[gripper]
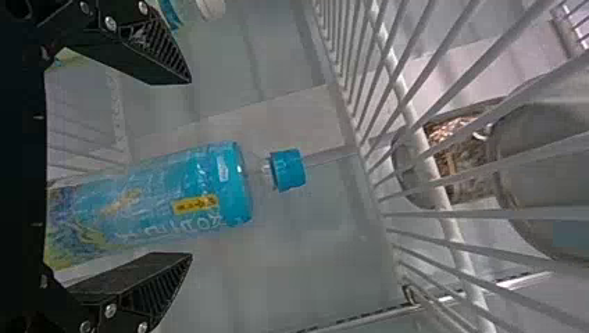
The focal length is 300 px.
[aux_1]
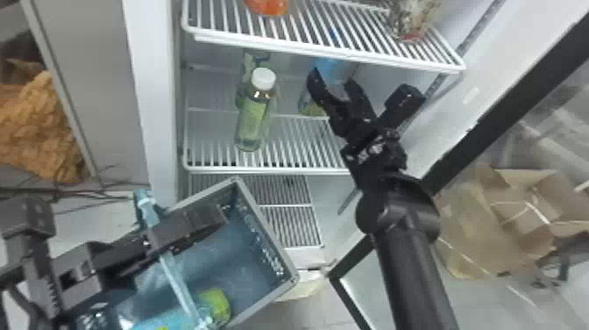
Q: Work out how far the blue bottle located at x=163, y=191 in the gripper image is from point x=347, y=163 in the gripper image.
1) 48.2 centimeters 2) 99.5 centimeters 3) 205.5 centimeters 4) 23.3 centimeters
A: 4
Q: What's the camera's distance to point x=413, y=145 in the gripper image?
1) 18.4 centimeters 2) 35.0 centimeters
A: 1
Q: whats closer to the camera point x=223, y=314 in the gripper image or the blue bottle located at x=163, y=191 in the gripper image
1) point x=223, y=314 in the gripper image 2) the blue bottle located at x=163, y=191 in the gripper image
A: 2
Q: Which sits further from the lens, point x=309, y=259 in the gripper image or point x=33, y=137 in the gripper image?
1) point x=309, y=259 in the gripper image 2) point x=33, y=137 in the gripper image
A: 1
